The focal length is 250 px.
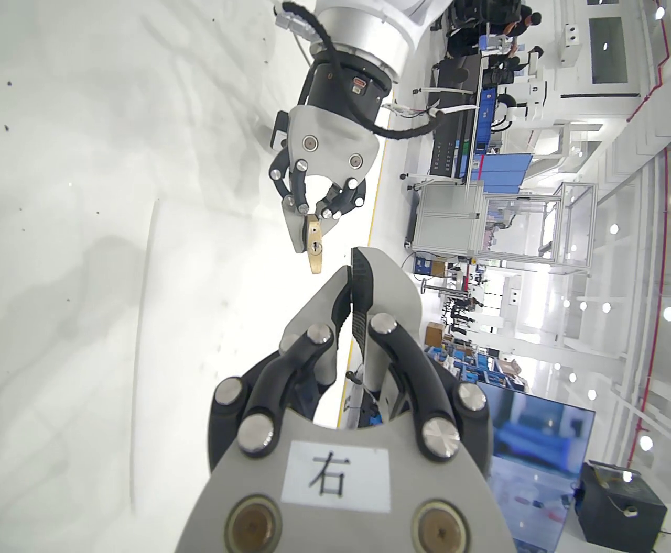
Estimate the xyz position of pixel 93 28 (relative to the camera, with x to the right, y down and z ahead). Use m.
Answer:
(-0.165, -0.158, 0.142)

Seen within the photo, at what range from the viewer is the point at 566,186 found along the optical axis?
2.533 metres

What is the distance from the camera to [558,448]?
1.589 metres

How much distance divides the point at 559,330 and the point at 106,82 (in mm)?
6780

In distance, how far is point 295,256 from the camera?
1.137 feet

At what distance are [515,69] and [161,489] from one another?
4966 mm

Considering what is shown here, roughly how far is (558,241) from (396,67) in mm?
3293

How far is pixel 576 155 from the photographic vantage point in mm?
5078

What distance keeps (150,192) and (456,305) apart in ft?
21.285

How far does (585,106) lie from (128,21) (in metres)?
7.154

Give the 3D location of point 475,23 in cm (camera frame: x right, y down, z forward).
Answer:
(198.7, -339.0, 326.9)

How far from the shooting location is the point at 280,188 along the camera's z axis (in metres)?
0.206

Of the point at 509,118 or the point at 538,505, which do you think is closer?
the point at 538,505

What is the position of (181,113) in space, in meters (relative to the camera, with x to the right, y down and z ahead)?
(-0.130, -0.126, 0.202)

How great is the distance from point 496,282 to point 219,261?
639.4 centimetres

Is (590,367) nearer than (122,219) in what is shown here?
No

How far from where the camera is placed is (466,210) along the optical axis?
2.983 metres

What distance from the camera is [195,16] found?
19.4cm

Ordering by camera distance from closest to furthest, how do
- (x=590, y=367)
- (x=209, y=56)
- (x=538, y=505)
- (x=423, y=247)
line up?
(x=209, y=56) → (x=538, y=505) → (x=423, y=247) → (x=590, y=367)

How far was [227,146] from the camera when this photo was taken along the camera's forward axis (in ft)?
0.793

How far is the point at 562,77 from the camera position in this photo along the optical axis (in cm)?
447.8

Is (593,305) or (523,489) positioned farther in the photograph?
(593,305)

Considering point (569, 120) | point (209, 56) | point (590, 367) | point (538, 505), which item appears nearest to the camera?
point (209, 56)
